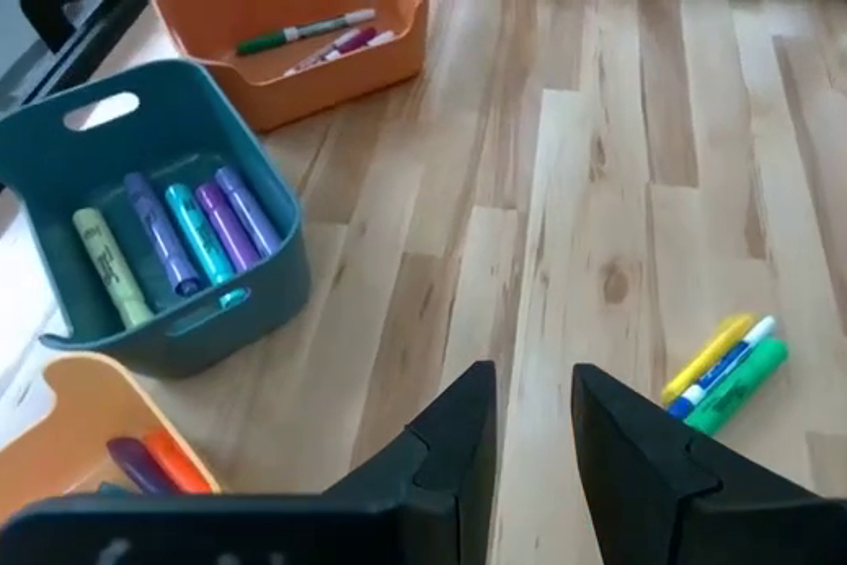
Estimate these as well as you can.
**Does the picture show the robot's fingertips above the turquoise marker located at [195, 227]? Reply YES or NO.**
NO.

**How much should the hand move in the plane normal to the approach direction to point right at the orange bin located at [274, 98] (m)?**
The sideways and vertical offset from the gripper's axis to the orange bin located at [274, 98] is 0.183 meters to the left and 0.062 meters up.

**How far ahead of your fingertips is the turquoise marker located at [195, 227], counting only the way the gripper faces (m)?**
0.264 meters in the pointing direction.

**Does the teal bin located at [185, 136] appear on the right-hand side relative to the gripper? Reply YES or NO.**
NO

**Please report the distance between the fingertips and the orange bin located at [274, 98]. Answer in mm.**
About 394 millimeters from the orange bin located at [274, 98].

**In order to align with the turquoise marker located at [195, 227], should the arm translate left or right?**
I'm going with left.

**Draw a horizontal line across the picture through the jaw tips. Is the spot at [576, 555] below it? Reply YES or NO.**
YES.

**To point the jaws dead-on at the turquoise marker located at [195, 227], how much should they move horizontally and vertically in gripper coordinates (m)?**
The sideways and vertical offset from the gripper's axis to the turquoise marker located at [195, 227] is 0.220 meters to the left and 0.023 meters down.

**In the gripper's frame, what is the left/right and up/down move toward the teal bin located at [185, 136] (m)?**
Aligning the claw with the teal bin located at [185, 136] in gripper coordinates takes 0.248 meters to the left and 0.035 meters up.

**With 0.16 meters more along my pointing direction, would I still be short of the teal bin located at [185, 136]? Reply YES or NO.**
YES

